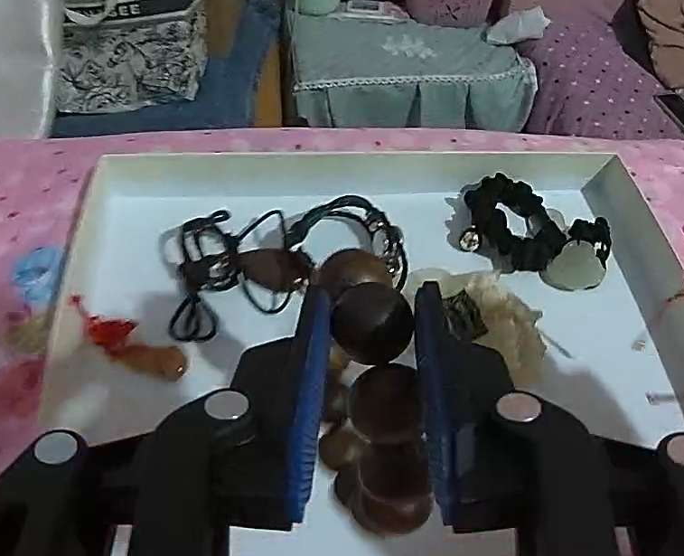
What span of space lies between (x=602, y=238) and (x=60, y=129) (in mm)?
773

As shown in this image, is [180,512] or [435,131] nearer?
[180,512]

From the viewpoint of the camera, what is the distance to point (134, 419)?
9.80 inches

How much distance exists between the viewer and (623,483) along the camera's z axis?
0.067m

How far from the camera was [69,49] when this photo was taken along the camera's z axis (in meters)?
0.721

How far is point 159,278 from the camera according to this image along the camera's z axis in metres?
0.295

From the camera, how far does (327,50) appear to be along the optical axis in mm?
993

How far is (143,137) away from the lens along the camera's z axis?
35.9 cm

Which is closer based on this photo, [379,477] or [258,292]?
[379,477]

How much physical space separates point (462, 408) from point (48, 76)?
0.652 metres

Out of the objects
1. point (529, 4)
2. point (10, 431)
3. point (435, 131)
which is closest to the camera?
point (10, 431)

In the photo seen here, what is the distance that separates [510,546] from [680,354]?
0.487 ft

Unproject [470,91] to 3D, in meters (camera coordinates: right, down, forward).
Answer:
(0.240, -0.342, 0.980)

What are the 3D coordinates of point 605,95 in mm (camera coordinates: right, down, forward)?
(482, -316, 896)

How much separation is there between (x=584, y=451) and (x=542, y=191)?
0.317 metres

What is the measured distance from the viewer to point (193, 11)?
747mm

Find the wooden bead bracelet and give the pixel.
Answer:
[370,325]

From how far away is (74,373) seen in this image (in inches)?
9.83
